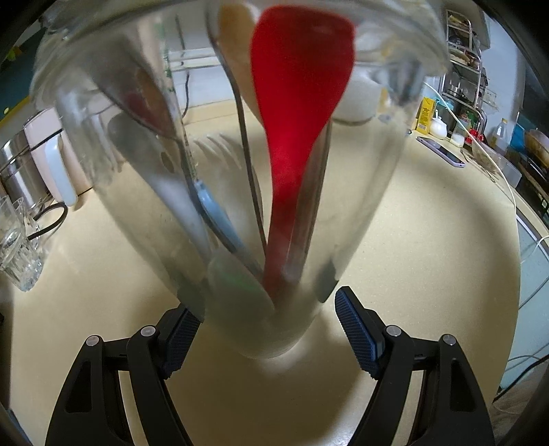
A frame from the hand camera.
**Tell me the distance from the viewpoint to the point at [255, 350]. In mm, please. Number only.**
123

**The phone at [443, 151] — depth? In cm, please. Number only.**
39

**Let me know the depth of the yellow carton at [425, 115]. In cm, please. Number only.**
48

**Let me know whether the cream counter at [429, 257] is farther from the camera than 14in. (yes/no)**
No

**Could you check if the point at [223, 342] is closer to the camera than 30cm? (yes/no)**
Yes

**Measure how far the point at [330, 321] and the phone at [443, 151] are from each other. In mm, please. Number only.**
570

